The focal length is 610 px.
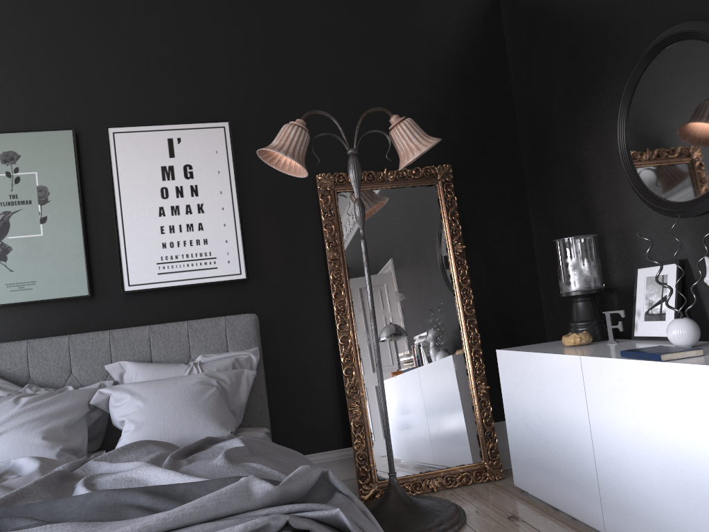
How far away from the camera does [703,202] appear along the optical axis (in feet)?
9.40

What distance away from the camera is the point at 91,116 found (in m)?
3.95

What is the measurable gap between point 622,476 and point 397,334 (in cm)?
175

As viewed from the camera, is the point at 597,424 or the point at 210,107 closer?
the point at 597,424

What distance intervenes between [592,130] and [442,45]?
139 centimetres

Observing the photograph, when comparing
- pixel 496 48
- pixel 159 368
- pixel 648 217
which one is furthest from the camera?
pixel 496 48

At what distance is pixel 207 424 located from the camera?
3.18 meters

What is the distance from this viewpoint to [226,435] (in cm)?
319

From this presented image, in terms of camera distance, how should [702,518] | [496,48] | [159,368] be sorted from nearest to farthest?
[702,518]
[159,368]
[496,48]

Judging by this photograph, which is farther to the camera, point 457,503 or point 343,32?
point 343,32

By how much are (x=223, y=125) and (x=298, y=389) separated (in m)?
1.82

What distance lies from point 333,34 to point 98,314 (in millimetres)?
2479

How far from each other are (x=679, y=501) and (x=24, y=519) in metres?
2.31

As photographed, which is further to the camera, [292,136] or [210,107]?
[210,107]

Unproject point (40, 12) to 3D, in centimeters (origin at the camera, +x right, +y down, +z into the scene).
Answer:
(-201, -171, 394)

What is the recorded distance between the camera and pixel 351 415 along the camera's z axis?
3.98 m

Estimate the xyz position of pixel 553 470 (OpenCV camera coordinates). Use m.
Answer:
(1.07, 1.03, 3.30)

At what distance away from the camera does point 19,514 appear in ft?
6.31

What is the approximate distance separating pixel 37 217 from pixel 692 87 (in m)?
3.70

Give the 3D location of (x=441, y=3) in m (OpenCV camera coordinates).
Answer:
(0.64, -2.03, 4.54)

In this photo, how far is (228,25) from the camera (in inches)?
165

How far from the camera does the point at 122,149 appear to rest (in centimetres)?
393

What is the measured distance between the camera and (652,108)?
3.16 meters
